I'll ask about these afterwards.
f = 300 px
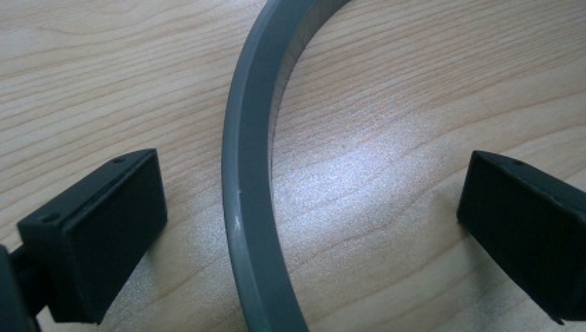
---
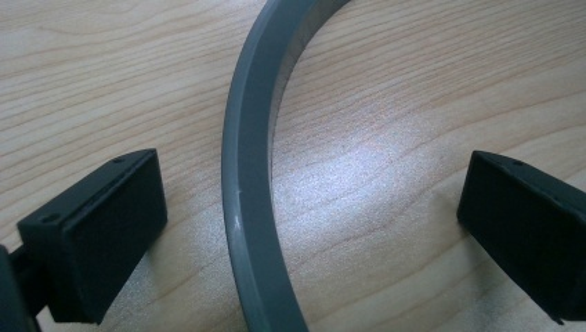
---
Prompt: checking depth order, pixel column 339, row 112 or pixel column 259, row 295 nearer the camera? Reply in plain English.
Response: Weighing pixel column 339, row 112 against pixel column 259, row 295 for camera distance, the nearer is pixel column 259, row 295.

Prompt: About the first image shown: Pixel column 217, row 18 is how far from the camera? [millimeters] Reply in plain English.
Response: The depth of pixel column 217, row 18 is 129 mm.

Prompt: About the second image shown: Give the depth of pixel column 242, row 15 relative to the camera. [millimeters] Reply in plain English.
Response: The camera is separated from pixel column 242, row 15 by 130 mm.

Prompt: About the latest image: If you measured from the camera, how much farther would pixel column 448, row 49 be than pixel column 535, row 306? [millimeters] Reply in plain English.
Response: The depth of pixel column 448, row 49 exceeds that of pixel column 535, row 306 by 37 mm.

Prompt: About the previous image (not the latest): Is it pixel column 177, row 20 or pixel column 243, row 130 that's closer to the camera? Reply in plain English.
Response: Depth-wise, of pixel column 177, row 20 and pixel column 243, row 130, the nearer is pixel column 243, row 130.

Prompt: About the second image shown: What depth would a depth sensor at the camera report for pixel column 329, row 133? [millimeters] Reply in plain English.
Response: Pixel column 329, row 133 has a depth from the camera of 108 mm.

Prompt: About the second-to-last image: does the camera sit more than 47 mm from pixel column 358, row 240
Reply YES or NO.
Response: YES

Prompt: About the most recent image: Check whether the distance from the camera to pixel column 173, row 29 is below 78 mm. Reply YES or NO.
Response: NO

